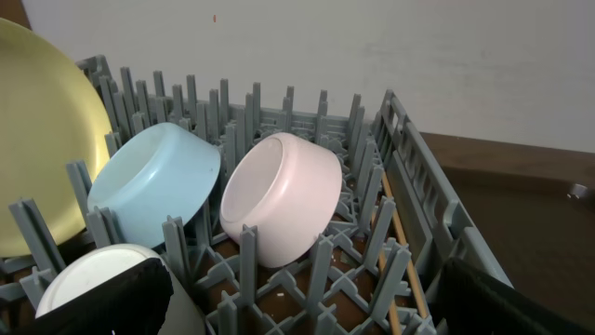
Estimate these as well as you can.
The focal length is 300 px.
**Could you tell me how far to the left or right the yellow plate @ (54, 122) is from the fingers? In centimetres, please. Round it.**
Looks like 23 centimetres to the left.

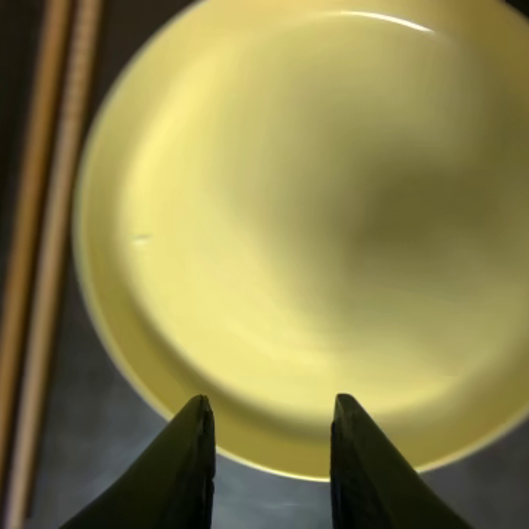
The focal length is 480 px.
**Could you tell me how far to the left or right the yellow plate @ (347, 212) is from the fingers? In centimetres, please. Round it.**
Looks like 3 centimetres to the right.

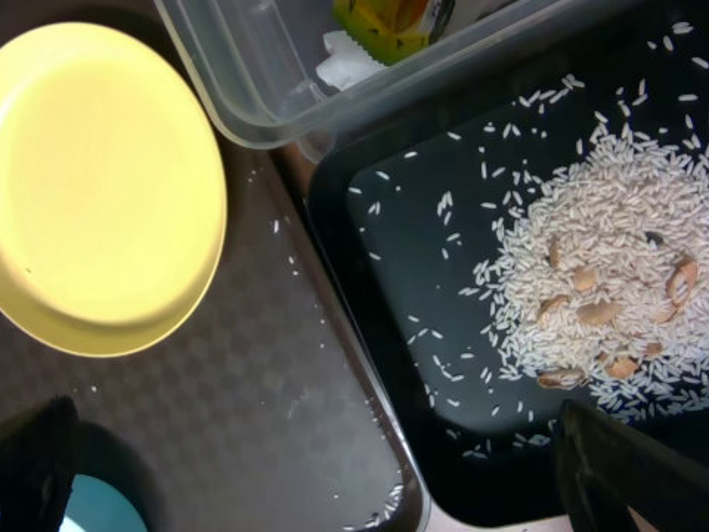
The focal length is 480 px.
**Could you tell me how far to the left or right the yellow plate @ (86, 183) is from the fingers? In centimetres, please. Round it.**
Looks like 14 centimetres to the left.

